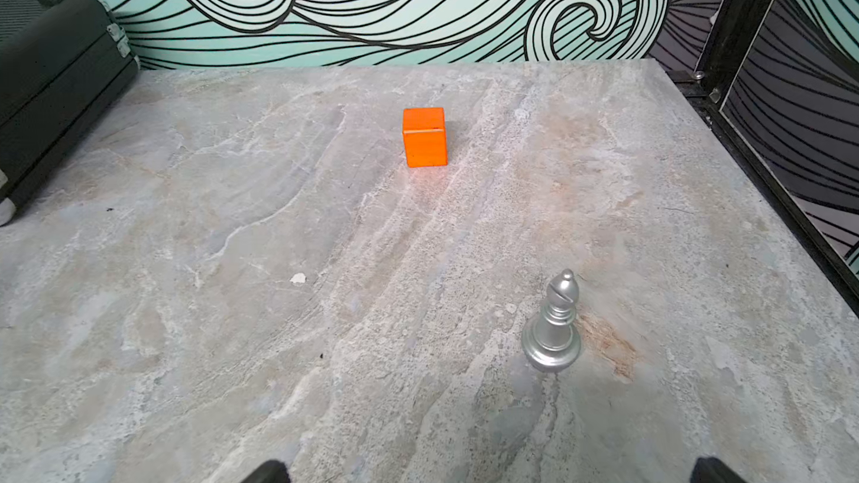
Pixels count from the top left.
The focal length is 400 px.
Operator: Measuring each object's horizontal distance from the right edge of the image, which is farther, the black briefcase near (x=18, y=64) or the small orange cube near (x=424, y=121)?
Robot: The black briefcase.
Operator: If crop_x is updated from the small orange cube near (x=424, y=121)'s center x to the black briefcase near (x=18, y=64)'s center x, does the crop move toward the right or left?
Robot: Left.
